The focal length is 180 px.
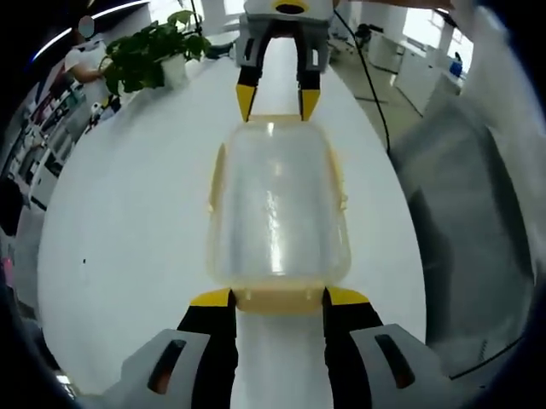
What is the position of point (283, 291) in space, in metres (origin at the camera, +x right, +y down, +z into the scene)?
(0.004, 0.059, 0.113)

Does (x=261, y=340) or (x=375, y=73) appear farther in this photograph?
(x=375, y=73)

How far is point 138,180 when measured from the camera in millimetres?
262

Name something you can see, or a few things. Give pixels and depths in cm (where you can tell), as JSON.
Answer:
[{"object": "clear plastic food container", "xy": [276, 204]}, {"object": "potted plant", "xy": [150, 51]}, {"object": "end latch", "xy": [276, 300], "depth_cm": 11.3}, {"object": "grey mesh chair", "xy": [478, 221]}, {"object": "black cable", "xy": [371, 85]}, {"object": "white table", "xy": [128, 221], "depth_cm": 22.5}]

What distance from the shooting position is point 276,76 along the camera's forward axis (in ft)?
1.336

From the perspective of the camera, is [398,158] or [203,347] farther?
[398,158]

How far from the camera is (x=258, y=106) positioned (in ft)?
1.102

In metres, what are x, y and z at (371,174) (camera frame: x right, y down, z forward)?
(0.146, -0.048, 0.253)

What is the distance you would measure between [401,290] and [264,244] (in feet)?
0.617

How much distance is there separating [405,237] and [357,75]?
116.79 inches

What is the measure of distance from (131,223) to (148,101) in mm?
463

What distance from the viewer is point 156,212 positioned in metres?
0.232

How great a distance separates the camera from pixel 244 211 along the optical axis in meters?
0.220

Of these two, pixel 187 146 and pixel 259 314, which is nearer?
pixel 259 314

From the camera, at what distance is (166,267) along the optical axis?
196 millimetres

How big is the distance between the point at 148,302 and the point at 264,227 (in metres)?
0.195

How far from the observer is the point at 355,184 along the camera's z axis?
24.5cm

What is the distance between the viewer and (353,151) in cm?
27.4
